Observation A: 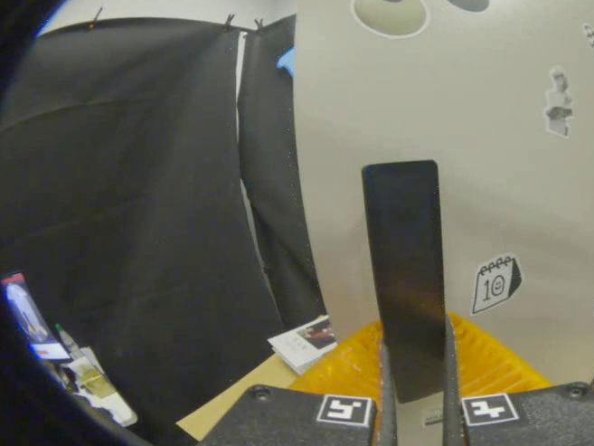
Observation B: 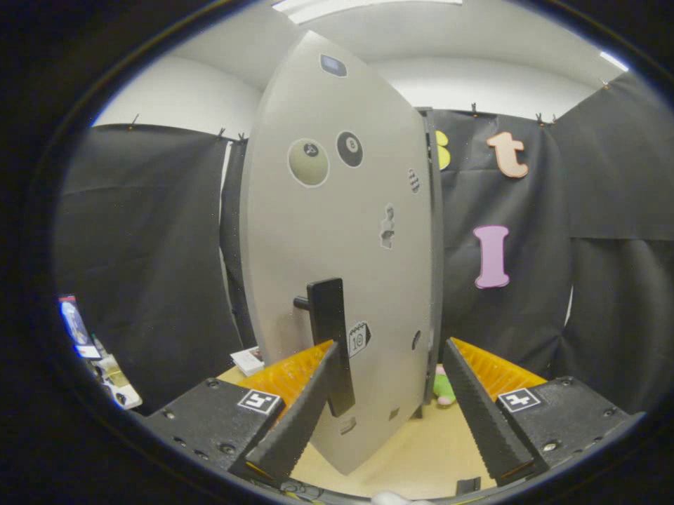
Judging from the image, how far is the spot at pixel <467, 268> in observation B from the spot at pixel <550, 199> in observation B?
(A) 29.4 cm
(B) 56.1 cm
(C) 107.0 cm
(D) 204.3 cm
(B)
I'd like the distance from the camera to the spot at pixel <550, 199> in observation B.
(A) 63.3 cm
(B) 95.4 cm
(A)
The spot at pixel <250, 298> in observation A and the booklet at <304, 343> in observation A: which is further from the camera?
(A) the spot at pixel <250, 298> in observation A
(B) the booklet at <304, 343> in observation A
(A)
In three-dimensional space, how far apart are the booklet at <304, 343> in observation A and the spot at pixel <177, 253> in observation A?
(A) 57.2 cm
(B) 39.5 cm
(A)
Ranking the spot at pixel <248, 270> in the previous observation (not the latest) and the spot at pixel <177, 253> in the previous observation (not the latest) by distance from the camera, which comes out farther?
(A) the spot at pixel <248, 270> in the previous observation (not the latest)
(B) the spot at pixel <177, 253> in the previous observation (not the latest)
(A)
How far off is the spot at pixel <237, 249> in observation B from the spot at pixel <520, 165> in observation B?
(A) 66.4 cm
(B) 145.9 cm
(B)
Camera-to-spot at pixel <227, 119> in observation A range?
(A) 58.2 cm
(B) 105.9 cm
(B)
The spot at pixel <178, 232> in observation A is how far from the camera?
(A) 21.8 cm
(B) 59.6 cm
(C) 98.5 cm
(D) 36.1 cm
(C)
